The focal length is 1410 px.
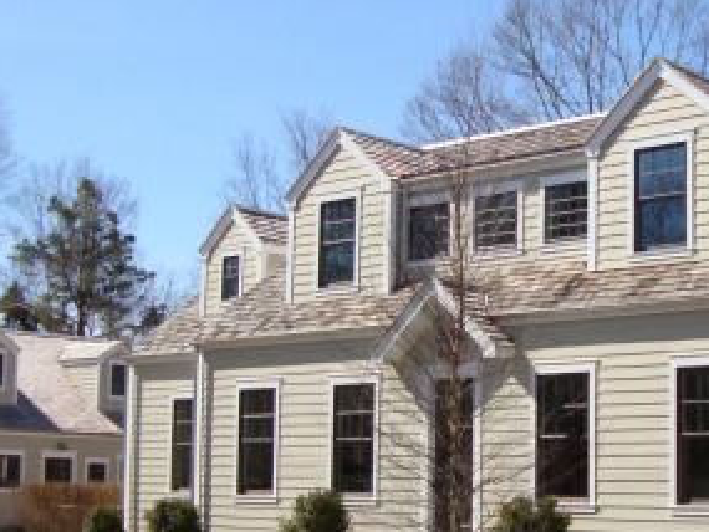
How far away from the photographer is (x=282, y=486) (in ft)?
81.9

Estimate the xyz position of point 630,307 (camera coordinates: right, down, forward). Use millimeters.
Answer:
(3925, 578, 19803)

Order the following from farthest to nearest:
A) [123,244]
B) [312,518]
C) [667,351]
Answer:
[123,244] > [312,518] > [667,351]

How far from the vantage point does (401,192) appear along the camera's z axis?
2475 centimetres

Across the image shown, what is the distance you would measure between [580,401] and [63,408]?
26552 mm

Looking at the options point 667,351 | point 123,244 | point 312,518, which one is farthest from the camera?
point 123,244

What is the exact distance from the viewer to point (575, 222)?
22.2m

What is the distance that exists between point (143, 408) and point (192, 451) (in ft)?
8.18

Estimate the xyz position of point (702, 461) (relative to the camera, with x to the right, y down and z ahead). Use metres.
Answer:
(4.82, 2.71, 19.09)

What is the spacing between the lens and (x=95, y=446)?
43.8 meters

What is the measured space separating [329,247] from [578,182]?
212 inches

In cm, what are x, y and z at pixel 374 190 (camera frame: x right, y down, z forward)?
(36, -133, 2495)

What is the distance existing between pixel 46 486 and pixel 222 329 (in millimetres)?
10464

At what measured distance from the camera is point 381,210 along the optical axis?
24808 millimetres

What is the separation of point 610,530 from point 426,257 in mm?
6575

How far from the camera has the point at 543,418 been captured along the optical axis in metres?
21.0

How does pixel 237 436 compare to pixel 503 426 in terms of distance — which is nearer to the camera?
pixel 503 426

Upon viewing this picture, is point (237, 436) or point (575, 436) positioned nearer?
point (575, 436)

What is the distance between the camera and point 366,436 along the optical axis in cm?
2375

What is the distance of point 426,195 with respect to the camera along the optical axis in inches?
966

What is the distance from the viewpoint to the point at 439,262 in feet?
78.3

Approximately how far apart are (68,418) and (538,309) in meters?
25.6
